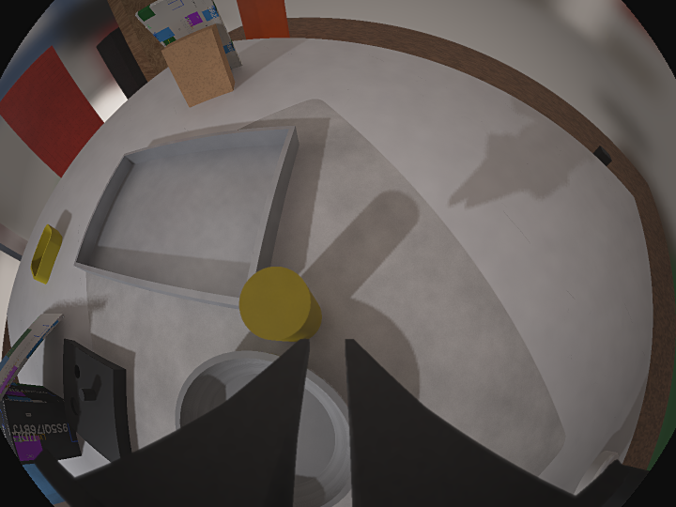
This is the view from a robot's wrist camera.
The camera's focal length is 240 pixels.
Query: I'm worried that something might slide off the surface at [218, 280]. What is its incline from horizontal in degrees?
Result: 0
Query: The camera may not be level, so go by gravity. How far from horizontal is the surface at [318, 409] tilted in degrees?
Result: 1
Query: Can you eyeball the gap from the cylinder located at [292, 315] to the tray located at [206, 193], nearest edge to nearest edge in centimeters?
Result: 0.8
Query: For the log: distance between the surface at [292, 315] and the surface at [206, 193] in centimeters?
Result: 17.1
